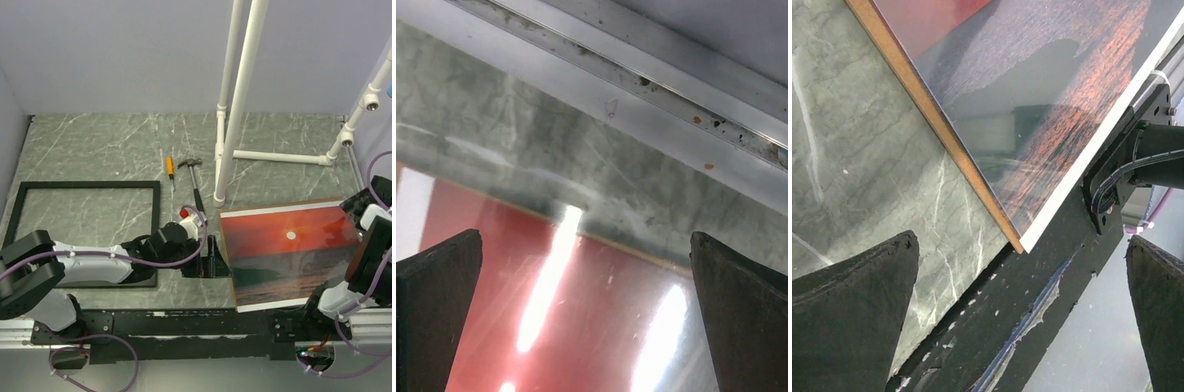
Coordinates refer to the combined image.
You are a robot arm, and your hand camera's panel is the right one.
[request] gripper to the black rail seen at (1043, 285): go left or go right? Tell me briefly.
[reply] Right, as far as I can tell.
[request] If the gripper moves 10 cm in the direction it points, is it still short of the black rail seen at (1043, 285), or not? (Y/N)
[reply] N
